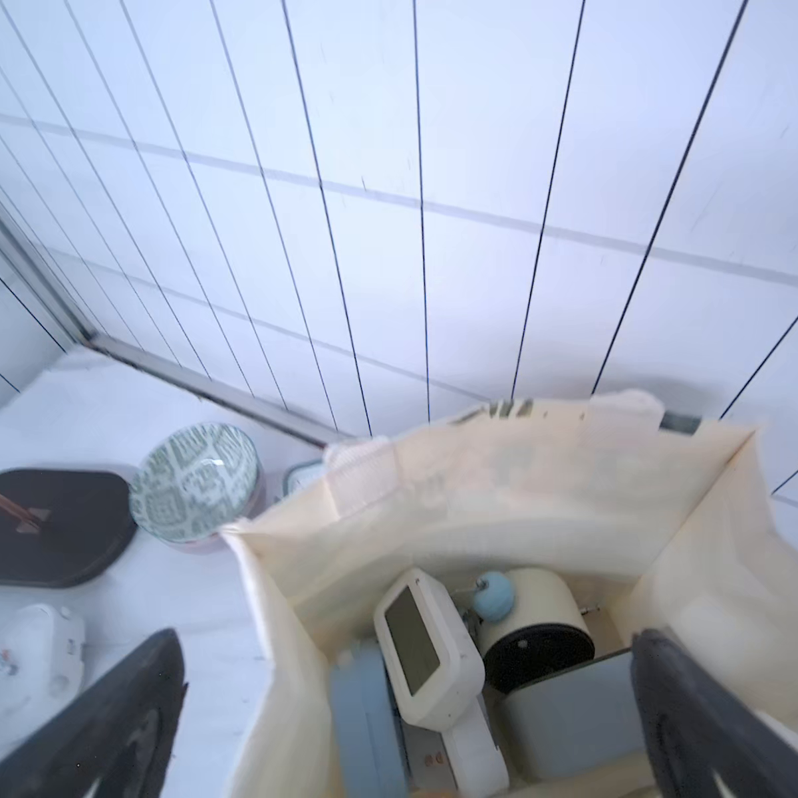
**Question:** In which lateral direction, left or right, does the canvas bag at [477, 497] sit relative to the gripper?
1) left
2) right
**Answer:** 2

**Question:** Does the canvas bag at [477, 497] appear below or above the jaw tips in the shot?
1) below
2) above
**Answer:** 2

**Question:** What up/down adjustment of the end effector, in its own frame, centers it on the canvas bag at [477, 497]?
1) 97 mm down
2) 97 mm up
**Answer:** 1

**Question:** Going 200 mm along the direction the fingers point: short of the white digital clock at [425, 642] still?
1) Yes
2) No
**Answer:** 2

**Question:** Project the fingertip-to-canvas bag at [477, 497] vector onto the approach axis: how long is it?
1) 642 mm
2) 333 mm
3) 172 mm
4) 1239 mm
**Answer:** 3

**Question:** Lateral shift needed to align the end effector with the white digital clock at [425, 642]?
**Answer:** 9 mm right.

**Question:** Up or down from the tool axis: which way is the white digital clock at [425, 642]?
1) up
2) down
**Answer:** 2

